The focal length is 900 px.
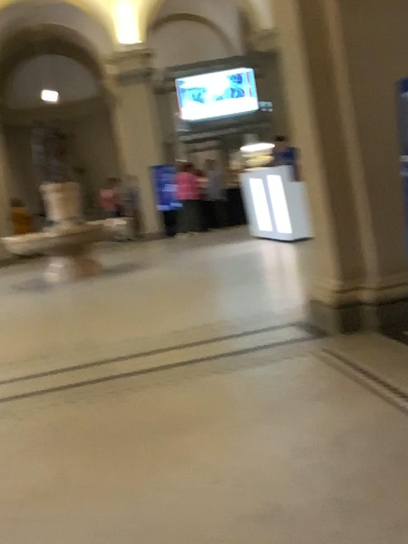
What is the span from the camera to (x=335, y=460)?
312 centimetres

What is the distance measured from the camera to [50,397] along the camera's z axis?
4.98m

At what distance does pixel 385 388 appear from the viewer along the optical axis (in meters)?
3.97

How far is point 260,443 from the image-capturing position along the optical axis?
3.47 meters

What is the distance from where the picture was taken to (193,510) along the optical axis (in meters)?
2.87

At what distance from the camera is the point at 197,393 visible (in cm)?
448
